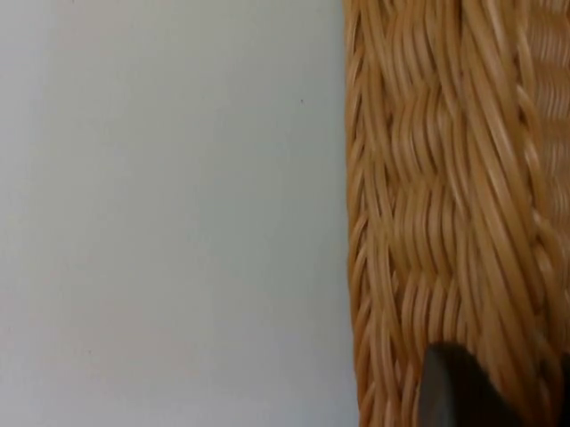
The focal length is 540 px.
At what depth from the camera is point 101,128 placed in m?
0.199

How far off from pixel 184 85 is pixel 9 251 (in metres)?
0.088

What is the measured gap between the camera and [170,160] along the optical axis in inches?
8.37

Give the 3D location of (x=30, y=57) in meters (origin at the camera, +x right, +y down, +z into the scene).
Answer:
(-0.087, -0.056, 0.187)

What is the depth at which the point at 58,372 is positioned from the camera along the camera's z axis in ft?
0.628

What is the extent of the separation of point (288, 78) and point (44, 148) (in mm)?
102

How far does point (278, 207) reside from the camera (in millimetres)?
228

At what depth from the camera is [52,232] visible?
191 mm

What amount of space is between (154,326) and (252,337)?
0.130 ft

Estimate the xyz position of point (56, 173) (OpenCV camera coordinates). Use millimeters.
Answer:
(-81, -18, 191)

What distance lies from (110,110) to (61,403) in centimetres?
10.5

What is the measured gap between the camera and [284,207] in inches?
9.01

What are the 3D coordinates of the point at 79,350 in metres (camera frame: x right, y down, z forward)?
(-0.074, 0.045, 0.195)

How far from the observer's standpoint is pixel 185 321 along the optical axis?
211mm

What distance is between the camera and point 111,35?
201 mm

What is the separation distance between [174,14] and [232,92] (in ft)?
0.120

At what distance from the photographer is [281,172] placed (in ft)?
0.756

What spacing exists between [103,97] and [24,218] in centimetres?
5.1
